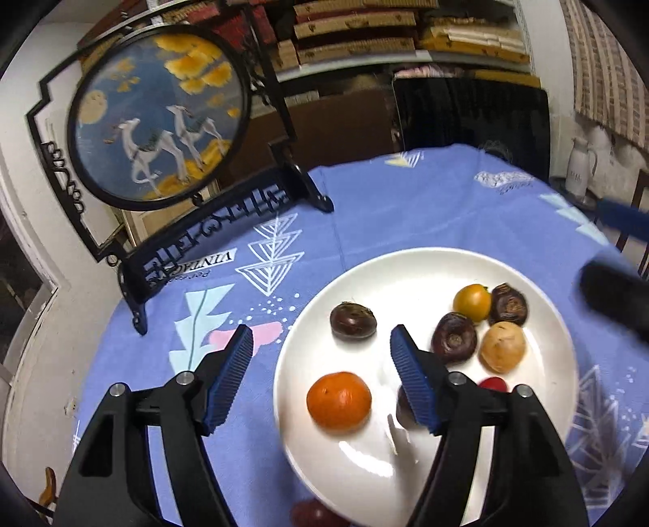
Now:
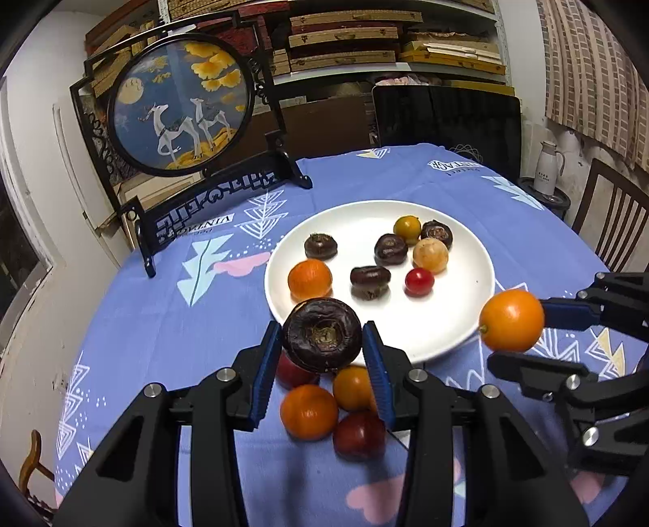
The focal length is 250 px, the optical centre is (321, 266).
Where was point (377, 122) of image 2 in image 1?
[399, 118]
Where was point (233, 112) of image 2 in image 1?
[225, 118]
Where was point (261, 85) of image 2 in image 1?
[259, 81]
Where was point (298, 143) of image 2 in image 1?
[312, 145]
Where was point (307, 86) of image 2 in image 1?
[318, 80]
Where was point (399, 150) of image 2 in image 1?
[435, 156]
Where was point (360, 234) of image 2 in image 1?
[406, 301]
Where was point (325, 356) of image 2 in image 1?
moved
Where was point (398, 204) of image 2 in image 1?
[454, 254]
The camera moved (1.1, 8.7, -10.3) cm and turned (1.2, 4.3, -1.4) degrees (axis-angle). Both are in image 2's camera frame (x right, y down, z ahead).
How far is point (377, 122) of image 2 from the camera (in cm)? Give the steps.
Same point in image 1: (399, 118)
Lens distortion: too large to triangulate
Depth ≈ 102.7 cm
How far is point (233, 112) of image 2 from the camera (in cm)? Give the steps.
Same point in image 1: (225, 118)
Lens distortion: too large to triangulate
Depth ≈ 41.4 cm
